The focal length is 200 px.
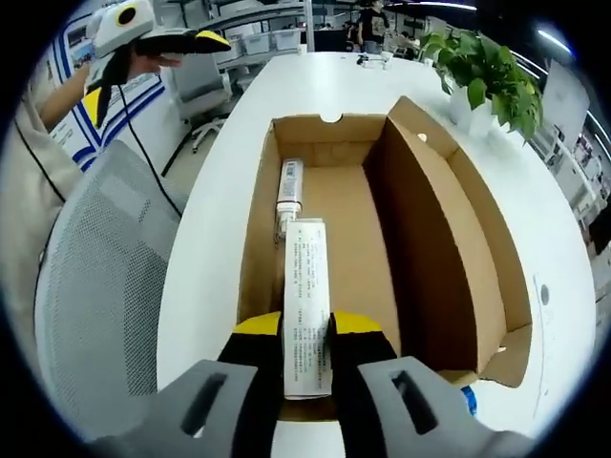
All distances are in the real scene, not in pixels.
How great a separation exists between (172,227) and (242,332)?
0.26 metres

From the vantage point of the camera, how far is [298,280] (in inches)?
4.61

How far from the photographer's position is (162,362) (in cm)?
15.1

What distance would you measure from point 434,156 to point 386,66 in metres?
0.82

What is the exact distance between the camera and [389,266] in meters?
0.20

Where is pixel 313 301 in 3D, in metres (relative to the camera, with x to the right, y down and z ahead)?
(0.004, 0.044, 0.111)

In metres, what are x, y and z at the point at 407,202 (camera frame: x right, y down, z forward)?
(0.107, -0.024, 0.193)

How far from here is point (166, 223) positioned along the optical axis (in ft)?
0.84

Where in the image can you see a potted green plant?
(487, 67)

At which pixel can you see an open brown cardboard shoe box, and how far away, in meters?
(358,224), 0.235 meters

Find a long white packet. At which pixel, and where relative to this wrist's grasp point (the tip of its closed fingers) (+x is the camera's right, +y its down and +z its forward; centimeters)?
(305,296), offset (-1.1, -1.4, -1.6)

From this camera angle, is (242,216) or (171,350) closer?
(171,350)

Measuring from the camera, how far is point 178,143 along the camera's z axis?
5.616 ft

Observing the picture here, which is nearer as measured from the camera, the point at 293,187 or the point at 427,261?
the point at 427,261

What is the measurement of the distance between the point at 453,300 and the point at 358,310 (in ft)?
0.31

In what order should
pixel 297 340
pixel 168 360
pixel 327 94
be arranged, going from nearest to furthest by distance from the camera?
1. pixel 297 340
2. pixel 168 360
3. pixel 327 94

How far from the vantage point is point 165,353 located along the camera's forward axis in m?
0.16

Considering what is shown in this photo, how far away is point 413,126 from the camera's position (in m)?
0.23

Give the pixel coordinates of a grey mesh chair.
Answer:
[95, 277]

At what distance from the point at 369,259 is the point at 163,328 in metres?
0.26

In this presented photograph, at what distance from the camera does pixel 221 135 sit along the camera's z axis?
38.8 centimetres
